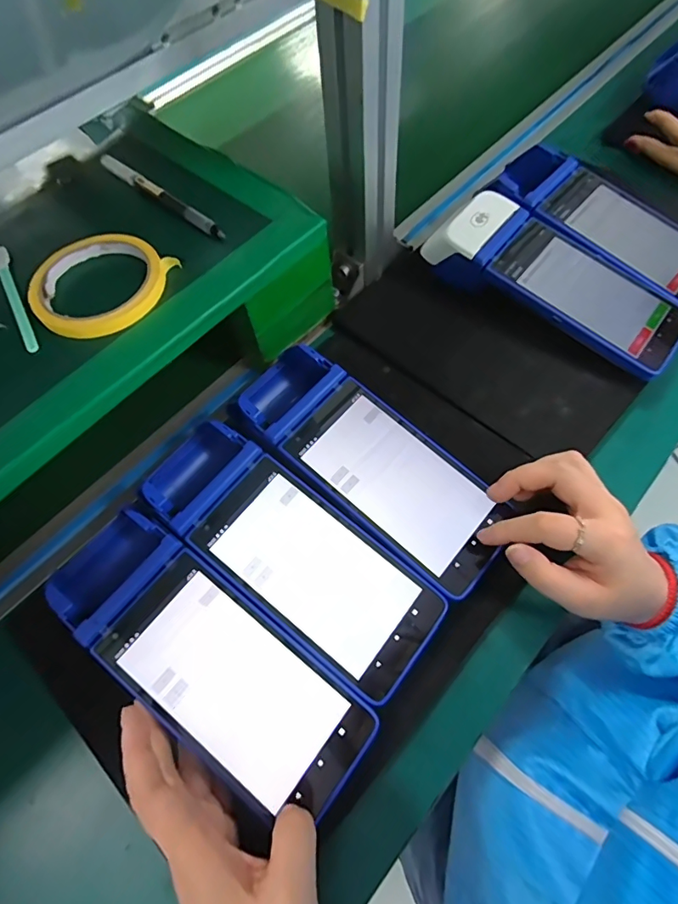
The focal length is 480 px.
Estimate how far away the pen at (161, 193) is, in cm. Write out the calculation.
Opposite edges: (101, 157), (225, 238)
Actual span across the view ≈ 12.0 cm
Apparent span = √((225 − 101)² + (238 − 157)²) = 148 px
Distance = focal length × actual span / apparent span = 480 × 12.0 / 148 = 38.9 cm
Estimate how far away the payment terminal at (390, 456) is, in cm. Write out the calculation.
Opposite edges: (263, 373), (492, 560)
Actual span across the view ≈ 21.6 cm
Apparent span = √((492 − 263)² + (560 − 373)²) = 296 px
Distance = focal length × actual span / apparent span = 480 × 21.6 / 296 = 35.0 cm
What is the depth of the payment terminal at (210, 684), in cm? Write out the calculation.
Opposite edges: (79, 553), (341, 787)
Actual span across the view ≈ 21.9 cm
Apparent span = √((341 − 79)² + (787 − 553)²) = 351 px
Distance = focal length × actual span / apparent span = 480 × 21.9 / 351 = 29.9 cm
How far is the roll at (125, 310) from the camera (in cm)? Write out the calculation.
Opposite edges: (28, 286), (165, 286)
Actual span across the view ≈ 9.8 cm
Apparent span = 165 − 28 = 137 px
Distance = focal length × actual span / apparent span = 480 × 9.8 / 137 = 34.3 cm
